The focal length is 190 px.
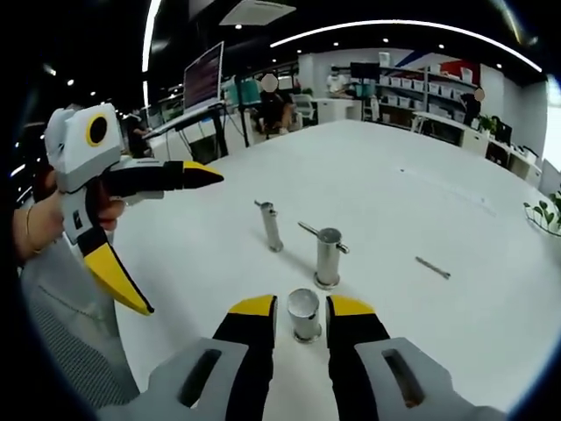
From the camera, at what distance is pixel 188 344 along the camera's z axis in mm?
125

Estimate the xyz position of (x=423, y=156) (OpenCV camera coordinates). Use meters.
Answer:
(0.407, -0.178, 0.448)

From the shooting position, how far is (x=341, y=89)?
3829 millimetres

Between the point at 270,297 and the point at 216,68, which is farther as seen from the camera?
the point at 216,68

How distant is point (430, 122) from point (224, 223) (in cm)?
412.9

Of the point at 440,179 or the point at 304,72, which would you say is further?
the point at 304,72

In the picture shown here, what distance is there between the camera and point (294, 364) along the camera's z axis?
0.373 feet

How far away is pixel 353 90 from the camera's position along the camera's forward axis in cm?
328.9

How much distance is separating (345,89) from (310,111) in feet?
4.40

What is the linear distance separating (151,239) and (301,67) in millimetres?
6403

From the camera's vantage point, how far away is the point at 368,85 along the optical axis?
9.961 ft

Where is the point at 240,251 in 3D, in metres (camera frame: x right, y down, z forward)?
(-0.064, 0.046, 0.223)

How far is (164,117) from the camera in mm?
3195

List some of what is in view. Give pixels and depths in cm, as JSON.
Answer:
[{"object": "loose cotter pin", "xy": [431, 267], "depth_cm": 16.6}]

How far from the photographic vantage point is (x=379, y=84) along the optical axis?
3.78 metres

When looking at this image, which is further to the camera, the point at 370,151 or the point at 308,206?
the point at 370,151

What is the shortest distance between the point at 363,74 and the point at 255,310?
4.21 m

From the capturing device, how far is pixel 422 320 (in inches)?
4.80
